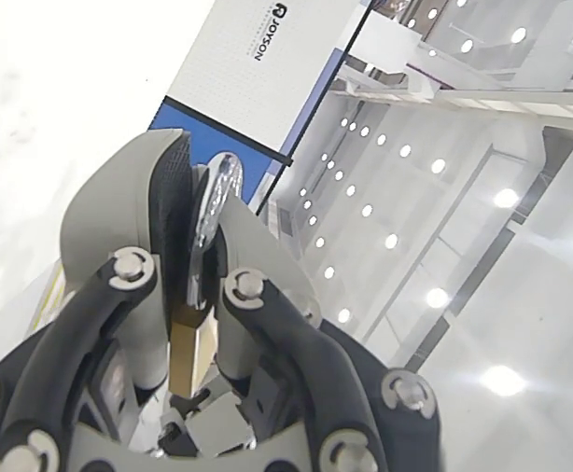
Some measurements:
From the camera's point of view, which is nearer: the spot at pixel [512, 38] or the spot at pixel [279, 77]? spot at pixel [279, 77]
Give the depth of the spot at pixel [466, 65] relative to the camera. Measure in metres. 10.30
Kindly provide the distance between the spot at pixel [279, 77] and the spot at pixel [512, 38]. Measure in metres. 8.72
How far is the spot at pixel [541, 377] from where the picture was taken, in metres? 8.22
